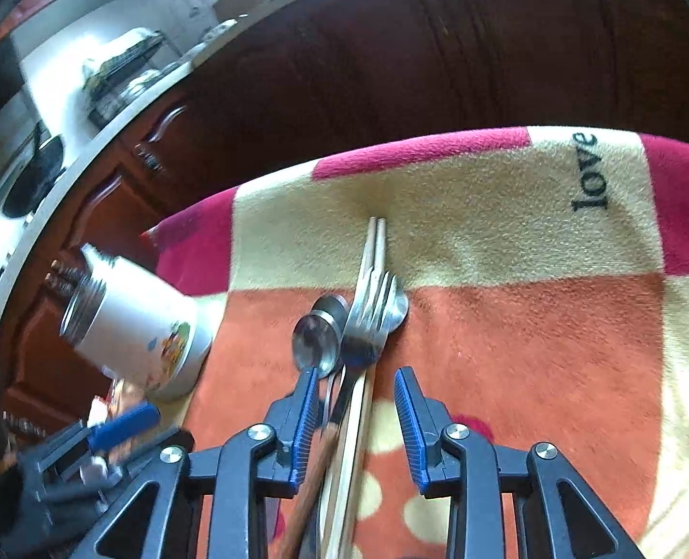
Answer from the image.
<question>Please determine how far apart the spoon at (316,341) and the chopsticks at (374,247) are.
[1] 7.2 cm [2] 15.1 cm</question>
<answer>[1] 7.2 cm</answer>
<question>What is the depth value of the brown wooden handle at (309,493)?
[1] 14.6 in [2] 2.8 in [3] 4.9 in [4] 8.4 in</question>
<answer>[3] 4.9 in</answer>
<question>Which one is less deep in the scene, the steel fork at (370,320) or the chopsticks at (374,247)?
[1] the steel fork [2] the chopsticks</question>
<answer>[1] the steel fork</answer>
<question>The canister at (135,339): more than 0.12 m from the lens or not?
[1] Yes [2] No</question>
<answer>[1] Yes</answer>
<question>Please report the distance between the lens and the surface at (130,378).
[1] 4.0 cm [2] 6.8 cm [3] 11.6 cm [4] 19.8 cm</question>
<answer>[4] 19.8 cm</answer>
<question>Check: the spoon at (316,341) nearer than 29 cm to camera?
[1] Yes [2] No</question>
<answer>[1] Yes</answer>
